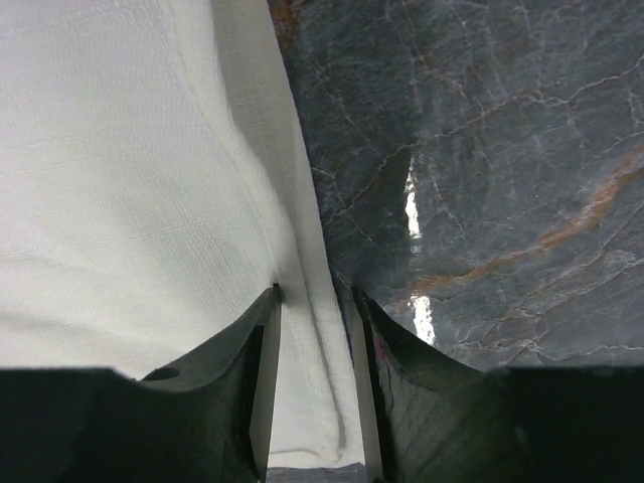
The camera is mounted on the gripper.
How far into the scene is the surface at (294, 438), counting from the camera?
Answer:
20.8 cm
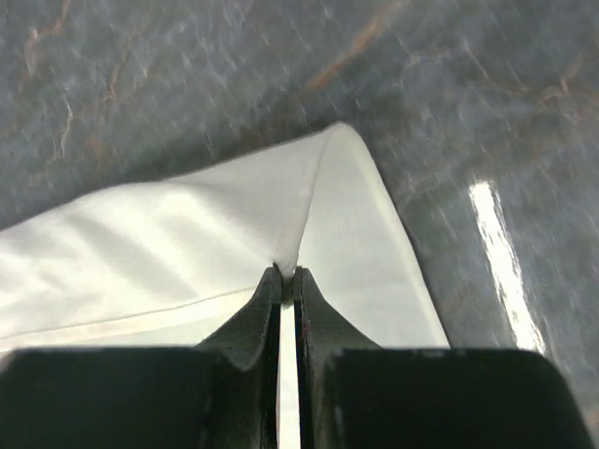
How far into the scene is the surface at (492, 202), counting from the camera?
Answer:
22.1 cm
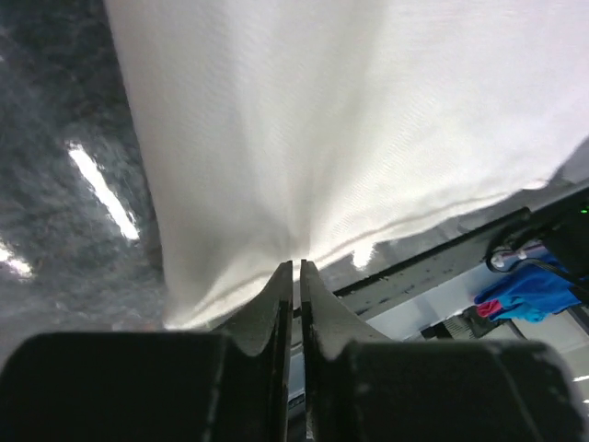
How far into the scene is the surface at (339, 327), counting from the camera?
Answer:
8.2 cm
